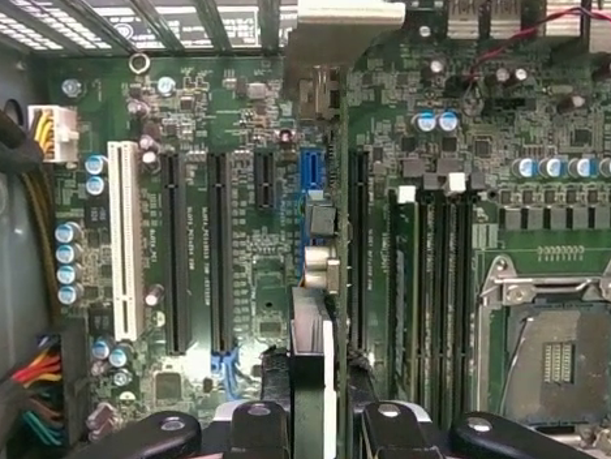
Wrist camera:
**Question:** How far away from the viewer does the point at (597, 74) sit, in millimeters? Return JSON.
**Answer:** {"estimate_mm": 230}

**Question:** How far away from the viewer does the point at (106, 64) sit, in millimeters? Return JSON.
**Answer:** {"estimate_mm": 220}

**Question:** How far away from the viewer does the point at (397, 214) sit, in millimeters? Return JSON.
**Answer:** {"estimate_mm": 231}

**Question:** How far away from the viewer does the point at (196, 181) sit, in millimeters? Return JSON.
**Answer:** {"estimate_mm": 228}

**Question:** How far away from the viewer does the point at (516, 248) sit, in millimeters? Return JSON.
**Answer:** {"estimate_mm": 240}

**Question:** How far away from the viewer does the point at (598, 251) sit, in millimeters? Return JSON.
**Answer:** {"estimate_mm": 242}

